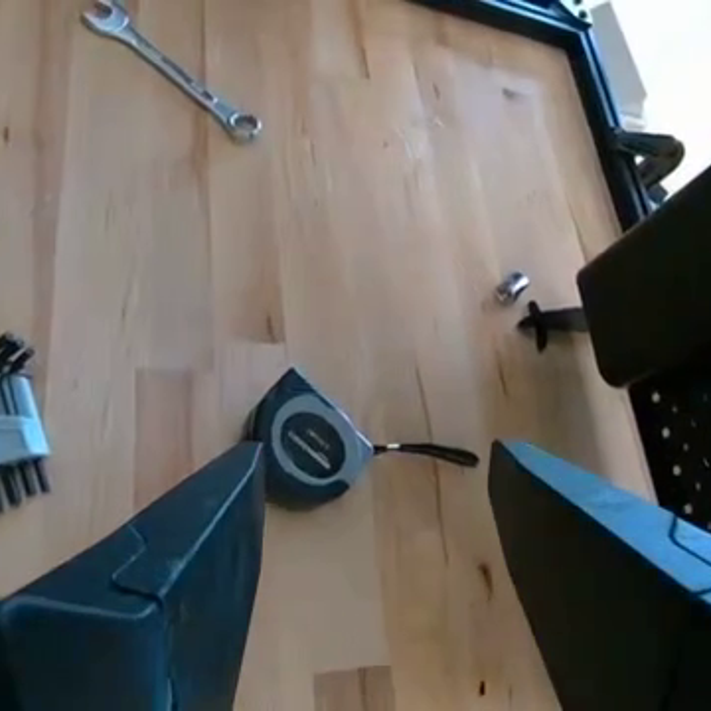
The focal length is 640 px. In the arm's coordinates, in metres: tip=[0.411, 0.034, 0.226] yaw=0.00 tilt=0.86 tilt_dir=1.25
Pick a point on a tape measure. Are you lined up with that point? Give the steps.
Tape measure: at (320, 453)
Going straight down, the gripper lands at: (175, 591)
Gap right in the picture ≈ 0.063 m
Gap up in the picture ≈ 0.067 m
Picture right, in the arm's axes = (cos(yaw), sin(yaw)) = (cos(0.00), sin(0.00)) = (1.000, 0.000)
Picture up, in the arm's axes = (-sin(yaw), cos(yaw)) = (0.000, 1.000)
Move = gap right × picture right + gap up × picture up = 0.063 × (1.000, 0.000) + 0.067 × (0.000, 1.000) = (0.063, 0.067) m
Goal = tip + move = (0.411, 0.034) + (0.063, 0.067) = (0.474, 0.101) m
Distance to move = √(0.063² + 0.067²) = 0.092 m
Lined up (within 0.02 m)? 0.092 ≥ 0.02, so no
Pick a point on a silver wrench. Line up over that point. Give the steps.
Silver wrench: at (119, 30)
Going straight down, the gripper lands at: (175, 591)
Gap right in the picture ≈ -0.075 m
Gap up in the picture ≈ 0.350 m
Picture right, in the arm's axes = (cos(yaw), sin(yaw)) = (cos(0.00), sin(0.00)) = (1.000, 0.000)
Picture up, in the arm's axes = (-sin(yaw), cos(yaw)) = (0.000, 1.000)
Move = gap right × picture right + gap up × picture up = -0.075 × (1.000, 0.000) + 0.350 × (0.000, 1.000) = (-0.075, 0.350) m
Goal = tip + move = (0.411, 0.034) + (-0.075, 0.350) = (0.336, 0.384) m
Distance to move = √((-0.075)² + 0.350²) = 0.358 m
Lined up before moving (within 0.02 m)? 0.358 ≥ 0.02, so no
